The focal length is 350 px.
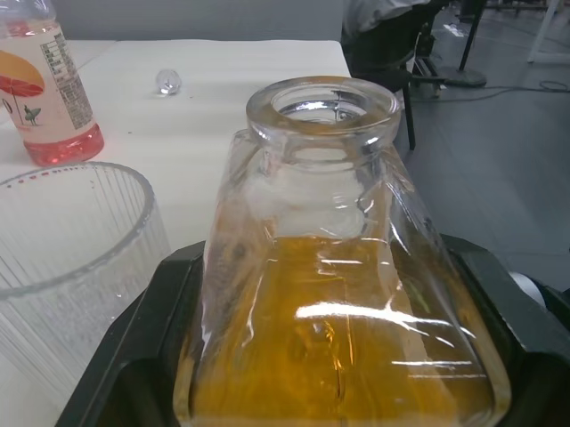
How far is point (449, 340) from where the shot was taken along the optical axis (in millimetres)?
61

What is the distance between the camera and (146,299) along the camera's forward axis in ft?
0.211

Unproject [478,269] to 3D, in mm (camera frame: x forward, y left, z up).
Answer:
(68, -38, -11)

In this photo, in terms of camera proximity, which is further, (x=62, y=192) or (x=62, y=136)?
(x=62, y=136)

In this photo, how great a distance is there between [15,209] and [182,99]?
0.324m

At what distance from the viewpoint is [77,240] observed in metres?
0.156

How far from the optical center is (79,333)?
119 millimetres

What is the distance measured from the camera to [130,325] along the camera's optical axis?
6.1 cm

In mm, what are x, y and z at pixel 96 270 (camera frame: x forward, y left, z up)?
(106, 58, -18)

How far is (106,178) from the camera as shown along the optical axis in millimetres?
152

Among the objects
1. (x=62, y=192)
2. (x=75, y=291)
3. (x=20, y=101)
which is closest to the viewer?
(x=75, y=291)

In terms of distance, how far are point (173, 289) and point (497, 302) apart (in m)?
0.059

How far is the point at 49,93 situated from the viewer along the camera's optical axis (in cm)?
27.9

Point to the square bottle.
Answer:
[339,302]

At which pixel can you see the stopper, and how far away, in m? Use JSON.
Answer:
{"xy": [166, 83], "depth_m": 0.441}

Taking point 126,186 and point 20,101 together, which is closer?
point 126,186

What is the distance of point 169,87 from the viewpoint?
441mm

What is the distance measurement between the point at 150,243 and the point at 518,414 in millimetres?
110

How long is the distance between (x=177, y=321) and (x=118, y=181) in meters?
0.110
